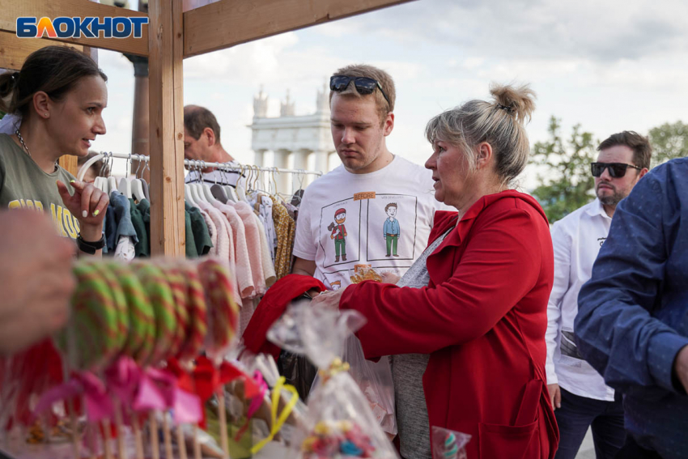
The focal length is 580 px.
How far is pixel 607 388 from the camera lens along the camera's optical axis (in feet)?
9.02

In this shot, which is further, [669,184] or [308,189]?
[308,189]

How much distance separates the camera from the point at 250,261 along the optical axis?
368 centimetres

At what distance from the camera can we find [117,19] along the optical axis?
96.3 inches

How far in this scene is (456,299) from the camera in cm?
163

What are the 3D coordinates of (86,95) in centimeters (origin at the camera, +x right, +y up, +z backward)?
(-101, 52, -229)

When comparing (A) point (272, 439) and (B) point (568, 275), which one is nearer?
(A) point (272, 439)

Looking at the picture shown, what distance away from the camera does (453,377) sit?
1.71 metres

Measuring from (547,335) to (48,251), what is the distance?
2.77 metres

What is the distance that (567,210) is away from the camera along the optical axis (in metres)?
16.4

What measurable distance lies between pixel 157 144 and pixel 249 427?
165 centimetres

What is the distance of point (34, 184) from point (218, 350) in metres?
1.69

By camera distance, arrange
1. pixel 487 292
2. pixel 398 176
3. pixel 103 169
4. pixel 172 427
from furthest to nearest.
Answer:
pixel 103 169, pixel 398 176, pixel 487 292, pixel 172 427

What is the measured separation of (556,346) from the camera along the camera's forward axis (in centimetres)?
303

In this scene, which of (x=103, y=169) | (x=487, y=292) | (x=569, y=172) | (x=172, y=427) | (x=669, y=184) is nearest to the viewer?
(x=172, y=427)

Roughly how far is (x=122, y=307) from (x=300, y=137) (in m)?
26.7

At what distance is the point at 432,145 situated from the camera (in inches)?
81.0

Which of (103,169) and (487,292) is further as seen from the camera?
(103,169)

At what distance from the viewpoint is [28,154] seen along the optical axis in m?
2.20

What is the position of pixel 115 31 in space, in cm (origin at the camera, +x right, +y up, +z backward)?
(-96, 83, -243)

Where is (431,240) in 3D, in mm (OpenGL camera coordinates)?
(322, -39, -2131)

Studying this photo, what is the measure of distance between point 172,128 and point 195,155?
7.16ft

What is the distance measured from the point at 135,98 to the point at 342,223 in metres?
4.90
